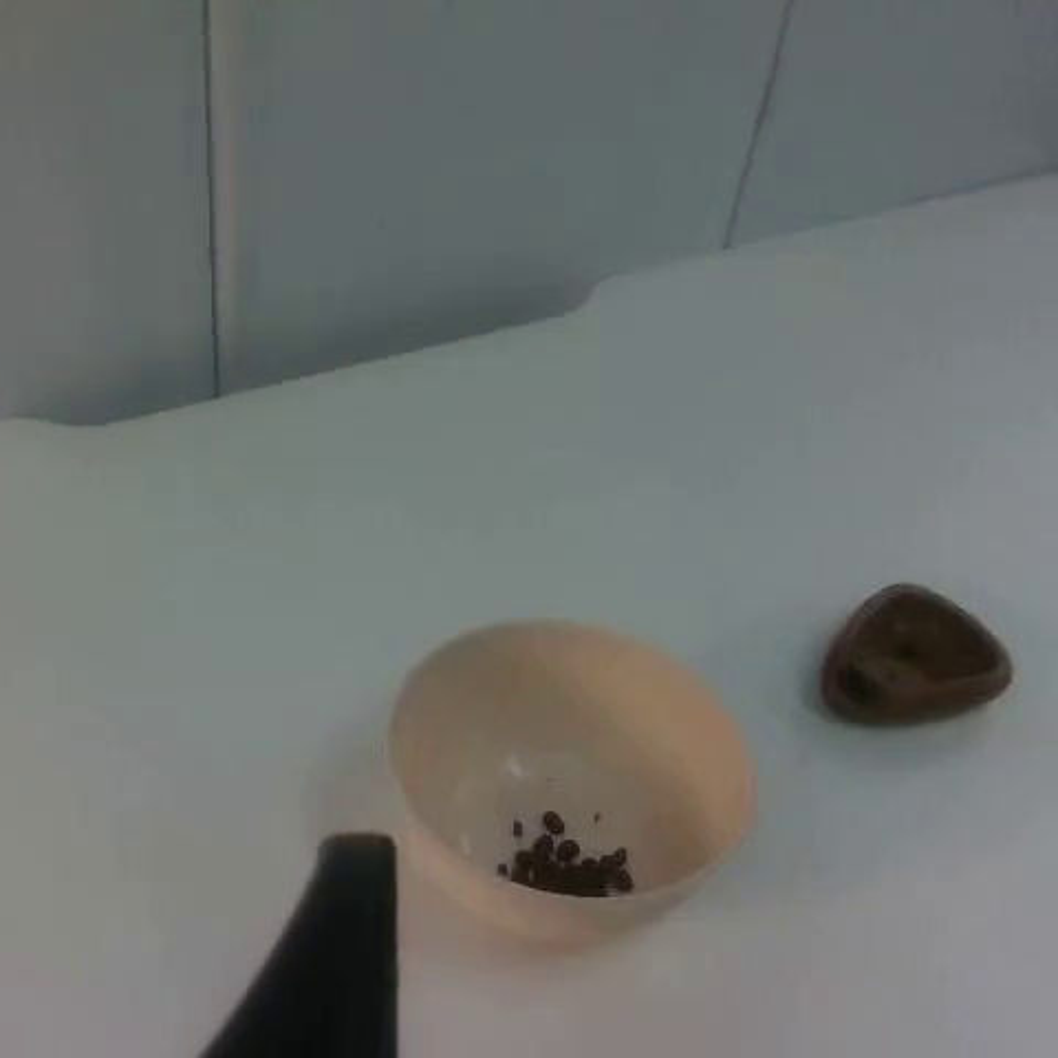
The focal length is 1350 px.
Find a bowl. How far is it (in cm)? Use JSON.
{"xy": [569, 752], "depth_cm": 60.9}
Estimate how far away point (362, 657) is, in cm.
66.9
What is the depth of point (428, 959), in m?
0.542
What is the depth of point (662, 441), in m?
0.824
